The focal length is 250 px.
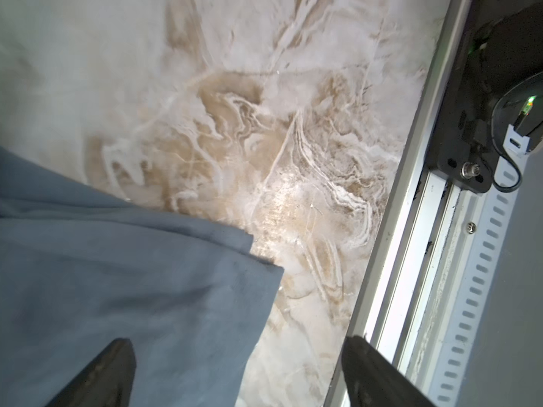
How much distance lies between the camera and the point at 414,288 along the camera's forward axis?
0.241 metres

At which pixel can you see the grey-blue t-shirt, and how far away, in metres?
[58,285], 0.124 metres

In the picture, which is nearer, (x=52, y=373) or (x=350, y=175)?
(x=52, y=373)

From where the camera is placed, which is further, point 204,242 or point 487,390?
point 487,390

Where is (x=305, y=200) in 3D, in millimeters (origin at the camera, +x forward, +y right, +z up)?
(194, 24, 2)

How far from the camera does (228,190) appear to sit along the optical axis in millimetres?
169

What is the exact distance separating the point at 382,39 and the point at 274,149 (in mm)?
126

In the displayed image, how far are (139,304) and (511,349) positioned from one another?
1.211ft

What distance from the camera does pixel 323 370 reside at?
20.6 cm

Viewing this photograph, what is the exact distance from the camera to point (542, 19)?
21.1 centimetres

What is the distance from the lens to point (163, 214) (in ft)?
0.494

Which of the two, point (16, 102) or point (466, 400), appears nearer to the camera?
point (16, 102)

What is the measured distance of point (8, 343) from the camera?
0.112 m

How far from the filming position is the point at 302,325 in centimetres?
19.7

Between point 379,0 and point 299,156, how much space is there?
0.441 ft

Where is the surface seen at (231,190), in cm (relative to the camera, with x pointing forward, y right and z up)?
(17.0, -2.8, 0.8)

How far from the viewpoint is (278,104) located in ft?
0.594

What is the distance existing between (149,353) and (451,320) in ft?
0.871
